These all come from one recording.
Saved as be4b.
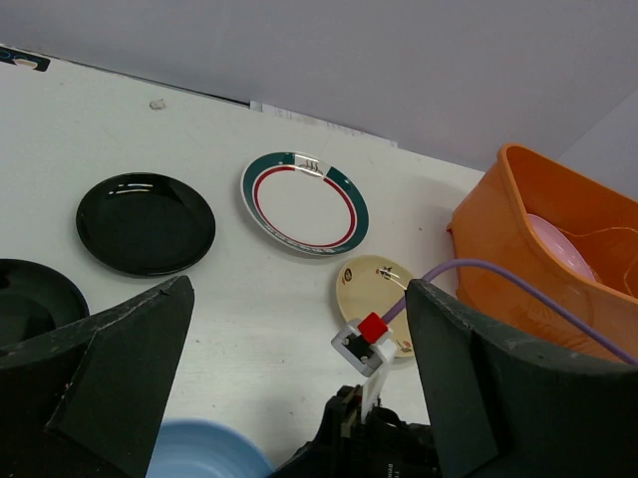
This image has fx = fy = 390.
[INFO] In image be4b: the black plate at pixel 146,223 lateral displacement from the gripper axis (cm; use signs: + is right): -19.1
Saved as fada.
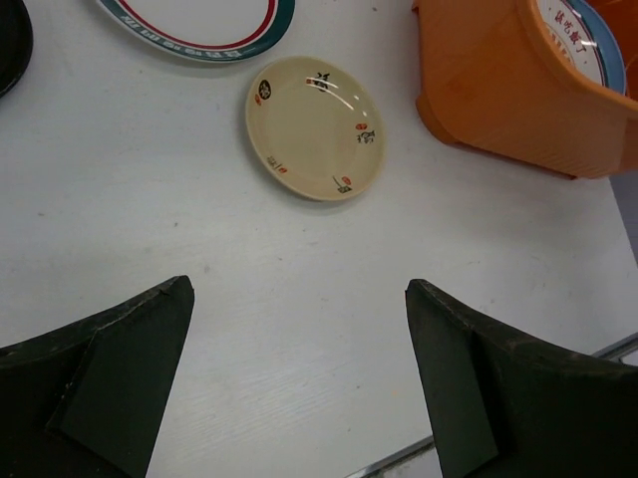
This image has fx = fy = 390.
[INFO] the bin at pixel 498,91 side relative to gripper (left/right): right
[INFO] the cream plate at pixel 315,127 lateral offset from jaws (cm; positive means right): 0.8
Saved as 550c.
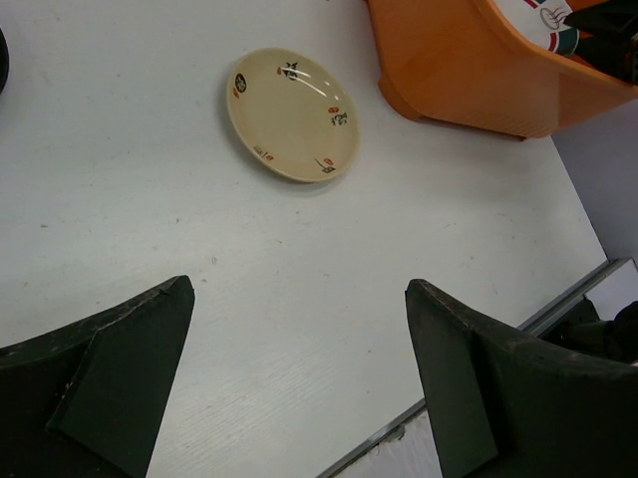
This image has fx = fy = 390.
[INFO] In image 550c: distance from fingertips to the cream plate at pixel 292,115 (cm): 30.4
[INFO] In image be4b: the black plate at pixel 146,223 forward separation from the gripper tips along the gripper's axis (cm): 22.6
